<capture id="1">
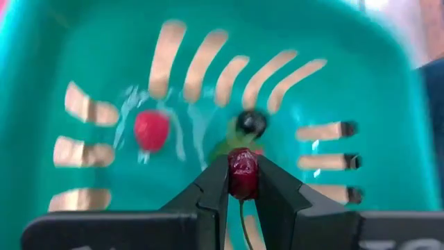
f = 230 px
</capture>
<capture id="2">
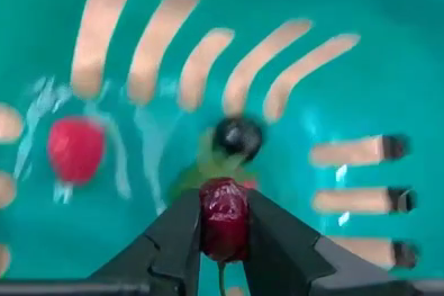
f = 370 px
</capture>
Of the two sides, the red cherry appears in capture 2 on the left.
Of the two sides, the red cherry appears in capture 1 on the left.
